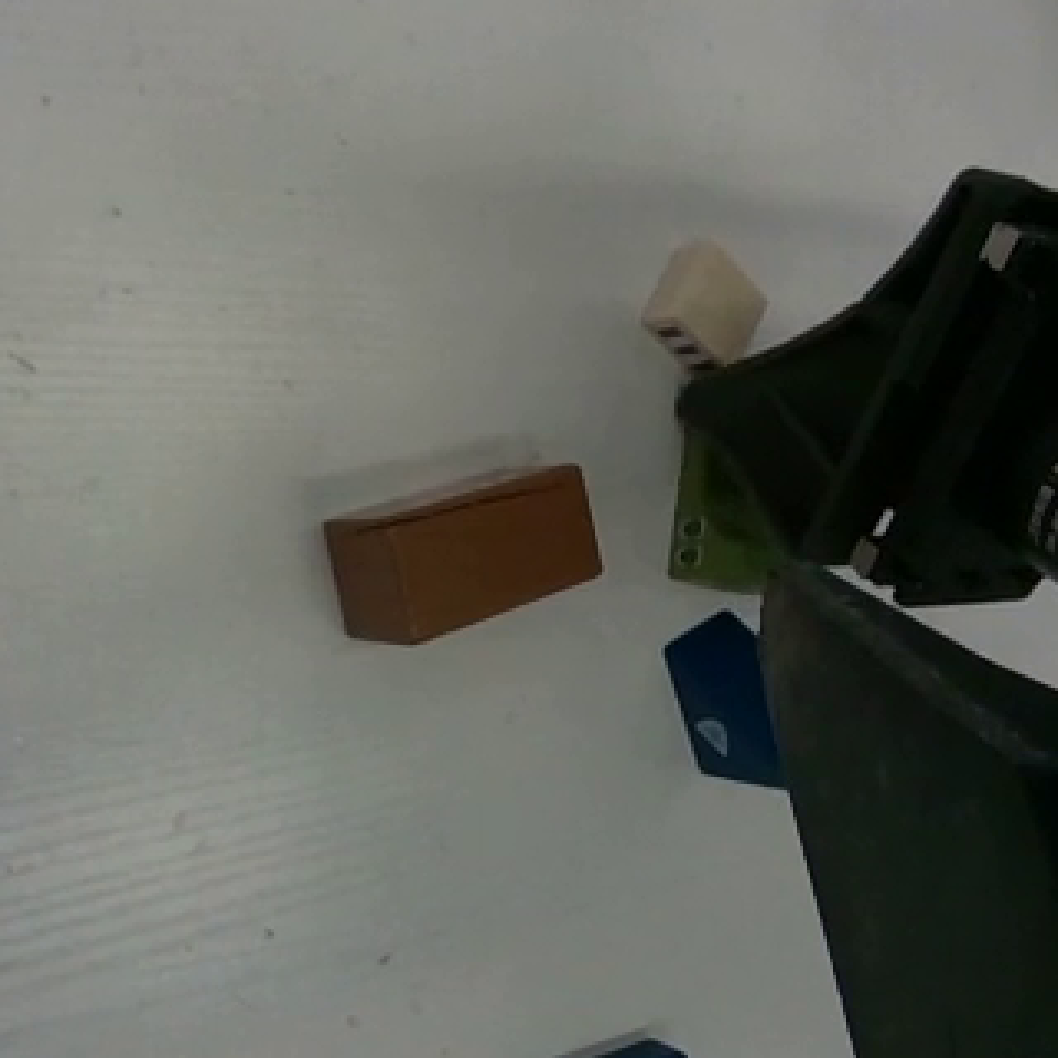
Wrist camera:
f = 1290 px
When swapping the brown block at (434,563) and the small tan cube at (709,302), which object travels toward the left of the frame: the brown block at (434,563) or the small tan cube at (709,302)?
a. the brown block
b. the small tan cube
b

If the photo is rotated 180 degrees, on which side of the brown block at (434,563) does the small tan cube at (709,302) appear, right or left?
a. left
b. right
a

